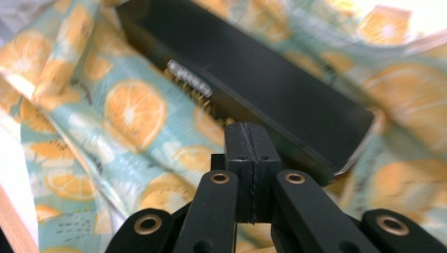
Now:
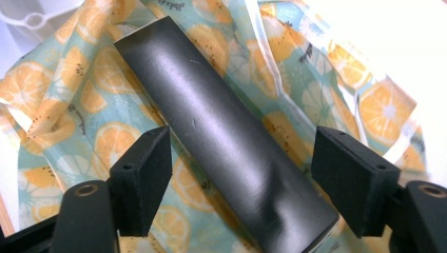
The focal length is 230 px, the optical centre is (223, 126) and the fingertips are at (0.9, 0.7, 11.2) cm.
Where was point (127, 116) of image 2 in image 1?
[137, 73]
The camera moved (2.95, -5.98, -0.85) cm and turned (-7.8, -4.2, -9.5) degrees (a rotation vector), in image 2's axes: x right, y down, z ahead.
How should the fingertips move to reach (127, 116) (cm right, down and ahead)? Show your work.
Same point in image 1: (137, 73)
Lens distortion: small
With the camera's turn undone = (137, 73) rotated by (7.8, 4.2, 9.5) degrees = (165, 28)
Parallax in y = 28 - 116 = -88 px
Pixels from centre = 28 - 126 = -98 px
Depth = (focal length × move down - pixels from centre × move ahead) / parallax = (230 × (-5.98) - (-98) × (-0.85)) / (-88) = (-1375.4 - 83.3) / (-88) = -1458.7 / (-88) = 16.6 cm
Right of the camera = (x - centre x) × depth / focal length = (127 - 223) × 16.6 / 230 = -6.9 cm
Down from the camera = (y - centre y) × depth / focal length = (116 - 126) × 16.6 / 230 = -0.7 cm
Offset = (right, down, depth) - fingertips = (-6.9, -0.7, 16.6) - (0.9, 0.7, 11.2) = (-7.8, -1.4, 5.4) cm
Would the fingertips close on that exact spot? no
